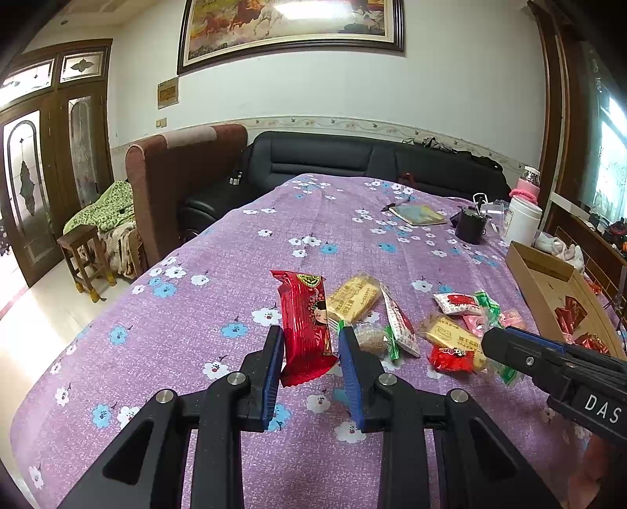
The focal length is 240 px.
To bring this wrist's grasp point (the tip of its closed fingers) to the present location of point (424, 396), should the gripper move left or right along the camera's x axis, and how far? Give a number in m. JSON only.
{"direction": "right", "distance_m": 0.041}

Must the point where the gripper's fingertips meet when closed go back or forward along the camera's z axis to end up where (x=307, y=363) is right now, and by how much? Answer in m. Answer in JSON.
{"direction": "back", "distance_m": 0.020}

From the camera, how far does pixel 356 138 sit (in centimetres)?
138.6

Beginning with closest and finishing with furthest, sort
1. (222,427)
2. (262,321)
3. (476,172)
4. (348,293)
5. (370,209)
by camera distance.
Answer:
1. (222,427)
2. (262,321)
3. (348,293)
4. (370,209)
5. (476,172)

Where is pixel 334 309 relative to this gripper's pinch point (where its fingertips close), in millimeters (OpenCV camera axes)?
(23, 1, 86)

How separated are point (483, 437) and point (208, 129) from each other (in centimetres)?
169.3

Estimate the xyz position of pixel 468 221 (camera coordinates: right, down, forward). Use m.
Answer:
(0.296, -0.091, 0.373)

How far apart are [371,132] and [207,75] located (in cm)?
147.4

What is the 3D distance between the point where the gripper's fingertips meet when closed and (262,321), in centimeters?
9.6

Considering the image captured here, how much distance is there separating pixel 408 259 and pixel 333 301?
6.02 inches

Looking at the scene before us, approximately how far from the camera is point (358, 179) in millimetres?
661

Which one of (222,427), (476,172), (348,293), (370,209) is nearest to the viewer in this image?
(222,427)

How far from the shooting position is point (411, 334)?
187 millimetres

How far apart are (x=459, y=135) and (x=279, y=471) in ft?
6.236

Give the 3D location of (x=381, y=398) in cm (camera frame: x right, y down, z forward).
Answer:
(2.5, 4.4, 7.2)

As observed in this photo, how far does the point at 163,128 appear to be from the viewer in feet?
5.775

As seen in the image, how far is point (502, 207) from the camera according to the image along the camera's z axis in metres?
0.375

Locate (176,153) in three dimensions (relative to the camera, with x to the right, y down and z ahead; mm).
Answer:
(-712, -624, 1035)

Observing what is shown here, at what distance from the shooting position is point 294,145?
142.8 centimetres

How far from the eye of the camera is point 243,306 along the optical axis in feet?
0.755

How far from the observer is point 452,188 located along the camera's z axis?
1.267m

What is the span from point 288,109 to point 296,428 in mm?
1883

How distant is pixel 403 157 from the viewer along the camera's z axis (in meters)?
1.286

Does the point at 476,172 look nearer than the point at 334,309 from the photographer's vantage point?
No

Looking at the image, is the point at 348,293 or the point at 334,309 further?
the point at 348,293

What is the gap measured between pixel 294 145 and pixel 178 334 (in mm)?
1518

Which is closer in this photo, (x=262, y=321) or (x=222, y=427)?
(x=222, y=427)
